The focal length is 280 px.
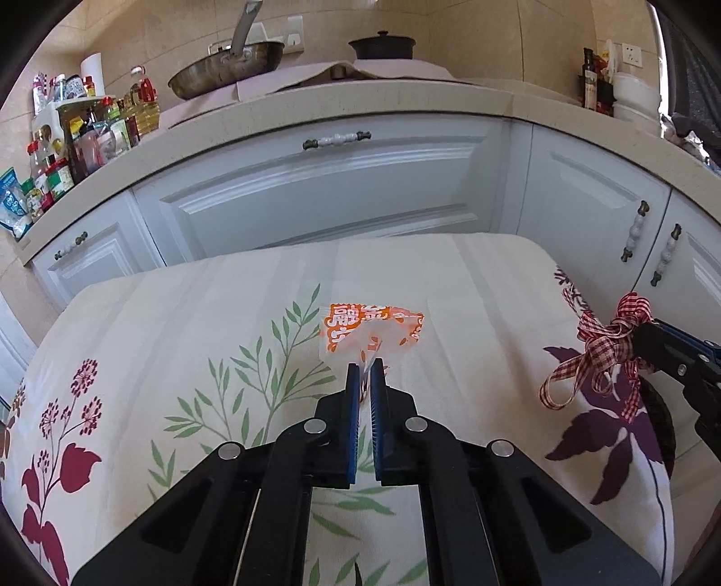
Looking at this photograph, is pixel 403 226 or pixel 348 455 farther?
pixel 403 226

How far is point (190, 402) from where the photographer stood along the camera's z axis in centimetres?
16.1

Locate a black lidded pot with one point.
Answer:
(382, 45)

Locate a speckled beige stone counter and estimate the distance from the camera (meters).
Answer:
(406, 97), 0.391 meters

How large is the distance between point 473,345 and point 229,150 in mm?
462

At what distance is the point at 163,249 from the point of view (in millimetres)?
446

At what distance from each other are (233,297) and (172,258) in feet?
1.188

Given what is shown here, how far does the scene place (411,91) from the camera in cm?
38.5

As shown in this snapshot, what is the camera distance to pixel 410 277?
0.241 meters

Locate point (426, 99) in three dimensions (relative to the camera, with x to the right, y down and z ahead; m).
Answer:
(0.116, -0.376, 0.401)

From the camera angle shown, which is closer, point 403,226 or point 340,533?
point 340,533

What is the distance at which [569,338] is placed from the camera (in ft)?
0.561

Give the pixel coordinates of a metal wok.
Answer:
[225,68]

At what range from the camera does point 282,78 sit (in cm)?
37.8

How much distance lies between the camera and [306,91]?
343 mm

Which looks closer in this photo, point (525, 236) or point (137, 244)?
point (137, 244)

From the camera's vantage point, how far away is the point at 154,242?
16.80 inches

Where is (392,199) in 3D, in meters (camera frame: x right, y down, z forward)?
(0.059, -0.214, 0.543)

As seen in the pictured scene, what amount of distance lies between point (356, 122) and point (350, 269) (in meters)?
0.326

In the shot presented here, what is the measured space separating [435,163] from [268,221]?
0.358m
